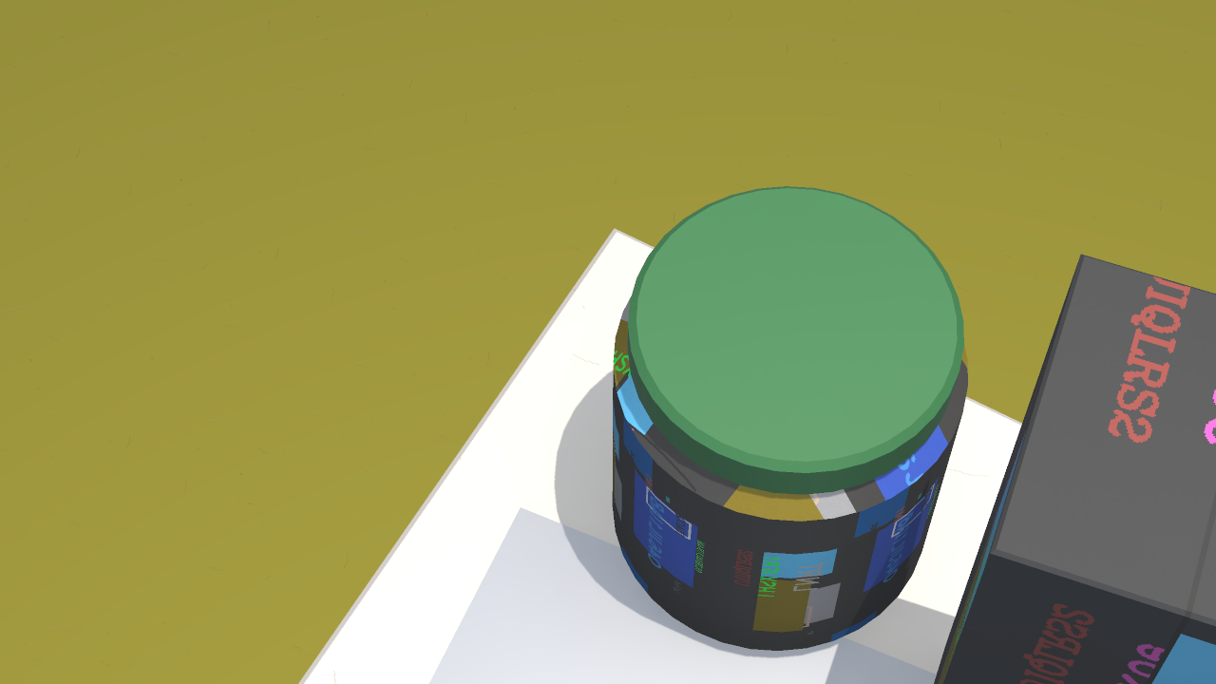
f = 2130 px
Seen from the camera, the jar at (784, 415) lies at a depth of 50 cm.
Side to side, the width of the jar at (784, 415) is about 9 cm.
